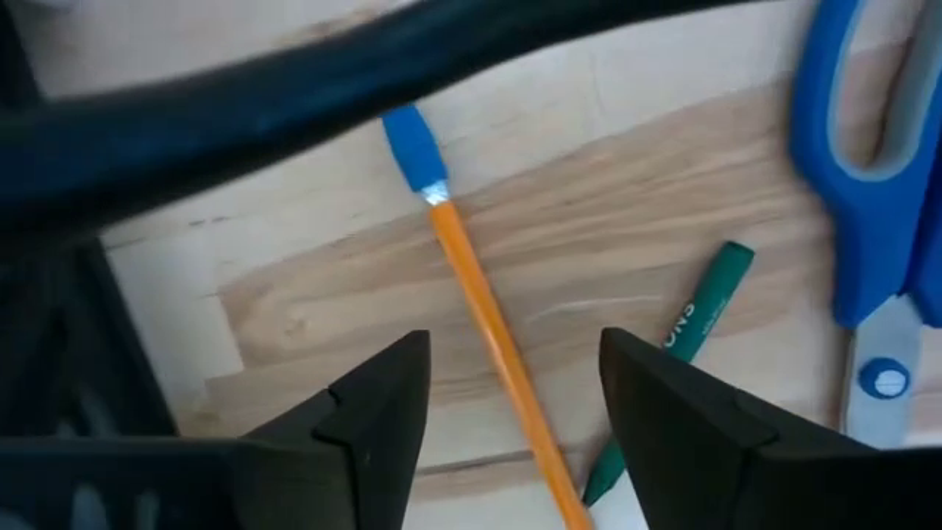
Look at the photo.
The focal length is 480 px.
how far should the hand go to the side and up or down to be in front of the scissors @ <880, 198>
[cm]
right: 8.8cm; up: 3.3cm
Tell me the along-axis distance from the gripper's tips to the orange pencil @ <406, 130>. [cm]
3.0cm
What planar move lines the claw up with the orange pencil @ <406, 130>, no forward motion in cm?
left: 2.7cm; up: 4.7cm
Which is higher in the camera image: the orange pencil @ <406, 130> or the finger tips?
the orange pencil @ <406, 130>
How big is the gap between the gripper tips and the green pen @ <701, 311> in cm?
5.6cm
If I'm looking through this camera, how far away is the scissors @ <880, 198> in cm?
11.4cm
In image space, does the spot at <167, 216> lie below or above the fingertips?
above
